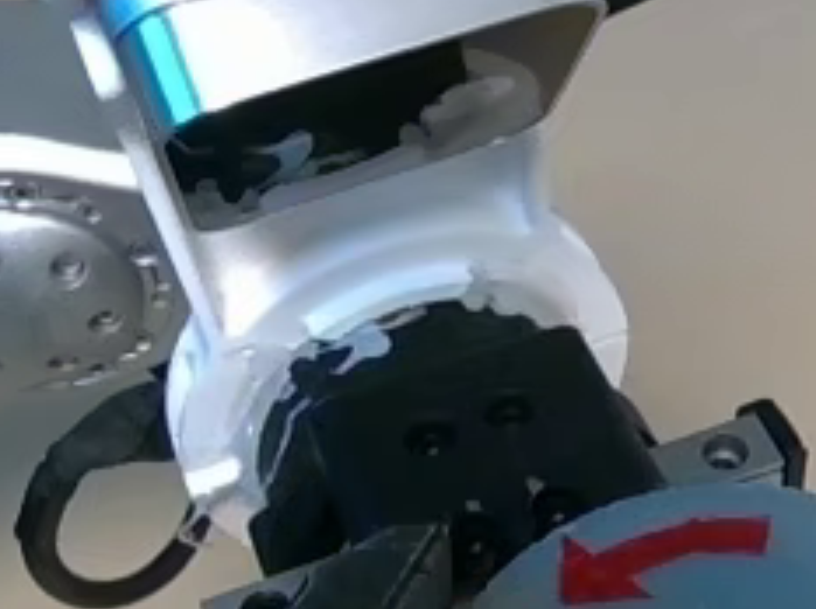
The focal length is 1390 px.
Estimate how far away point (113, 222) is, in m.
0.218
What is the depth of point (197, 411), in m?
0.185
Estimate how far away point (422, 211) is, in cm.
18.3
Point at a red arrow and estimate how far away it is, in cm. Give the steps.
Location: (663, 554)
Endpoints: (559, 576), (770, 542)
Size in the image = √((770 - 559)² + (576 - 542)²) = 214 px
True size ≈ 1.8 cm
Distance from the camera = focal length × true size / size in the image = 1390 × 1.8 / 214 = 11.7 cm
